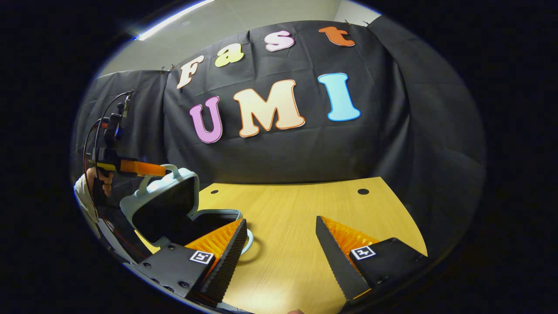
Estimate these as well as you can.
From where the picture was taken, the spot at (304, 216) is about nineteen inches away.
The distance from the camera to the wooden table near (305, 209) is twenty-one inches.
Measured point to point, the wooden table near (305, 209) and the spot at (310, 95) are twenty-five inches apart.
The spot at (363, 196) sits twenty-one inches from the camera.
